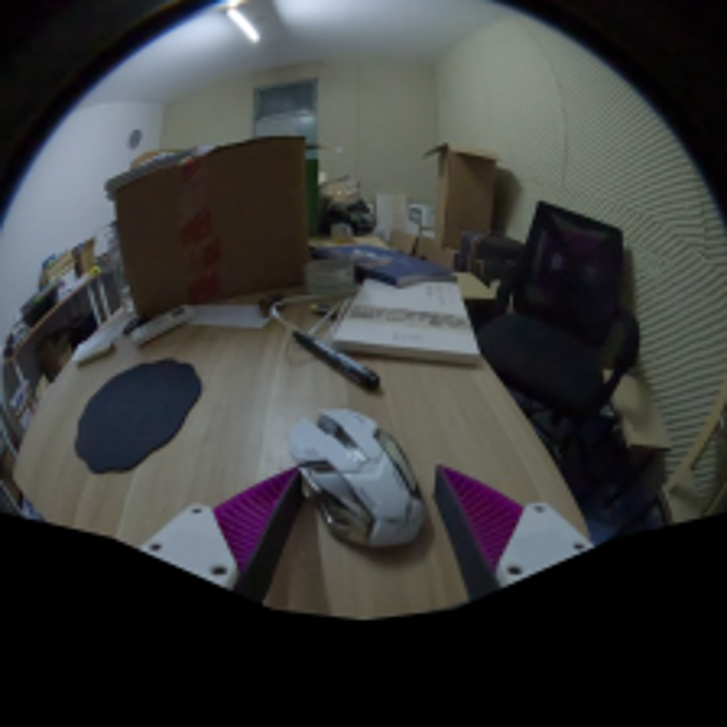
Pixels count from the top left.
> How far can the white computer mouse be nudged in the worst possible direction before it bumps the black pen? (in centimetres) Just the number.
9.4
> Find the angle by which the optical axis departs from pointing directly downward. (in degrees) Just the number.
54
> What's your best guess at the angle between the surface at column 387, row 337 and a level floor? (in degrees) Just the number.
3
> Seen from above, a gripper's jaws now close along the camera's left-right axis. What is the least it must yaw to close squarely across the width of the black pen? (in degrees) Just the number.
44
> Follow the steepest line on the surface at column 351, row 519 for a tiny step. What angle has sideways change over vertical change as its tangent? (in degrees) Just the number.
31
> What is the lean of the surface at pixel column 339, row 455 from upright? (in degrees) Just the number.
81
